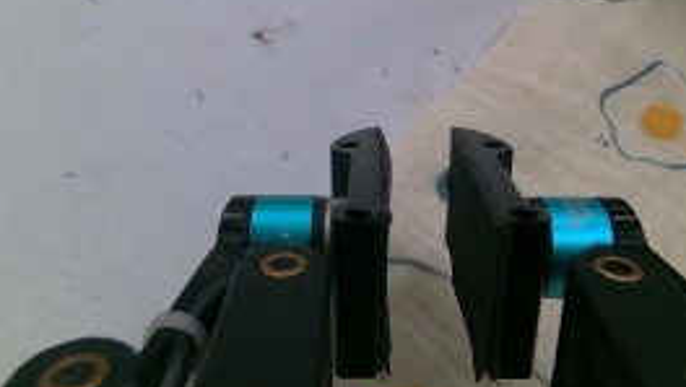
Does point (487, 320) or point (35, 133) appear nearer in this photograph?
point (487, 320)

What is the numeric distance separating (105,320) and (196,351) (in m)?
0.07

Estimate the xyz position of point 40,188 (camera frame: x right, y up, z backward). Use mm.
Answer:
(-75, 1, -143)

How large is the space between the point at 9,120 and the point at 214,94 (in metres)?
0.06

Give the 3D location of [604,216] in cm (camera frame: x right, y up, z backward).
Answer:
(3.6, -0.3, -7.8)

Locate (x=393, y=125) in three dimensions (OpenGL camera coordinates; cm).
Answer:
(1.4, 1.8, -15.0)

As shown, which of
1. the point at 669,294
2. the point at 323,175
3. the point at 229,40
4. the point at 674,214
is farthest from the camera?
the point at 229,40

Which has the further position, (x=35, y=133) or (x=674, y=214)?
(x=35, y=133)

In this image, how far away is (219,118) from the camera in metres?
0.15

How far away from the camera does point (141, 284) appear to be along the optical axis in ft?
0.43

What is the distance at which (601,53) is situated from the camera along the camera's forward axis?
154 millimetres

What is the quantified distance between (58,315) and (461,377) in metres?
0.09

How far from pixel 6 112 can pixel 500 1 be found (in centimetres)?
14.8

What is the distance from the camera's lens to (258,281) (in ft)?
0.22

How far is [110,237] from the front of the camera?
13.6 cm

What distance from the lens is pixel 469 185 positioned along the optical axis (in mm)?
87

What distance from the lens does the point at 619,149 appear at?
13.1 centimetres

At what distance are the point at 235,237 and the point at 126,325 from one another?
0.06m

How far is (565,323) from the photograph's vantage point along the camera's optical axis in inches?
2.77

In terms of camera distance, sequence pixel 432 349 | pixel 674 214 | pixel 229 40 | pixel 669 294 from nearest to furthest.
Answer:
pixel 669 294 → pixel 432 349 → pixel 674 214 → pixel 229 40

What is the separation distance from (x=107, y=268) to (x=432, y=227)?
7.5 cm

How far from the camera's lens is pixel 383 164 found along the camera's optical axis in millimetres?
89
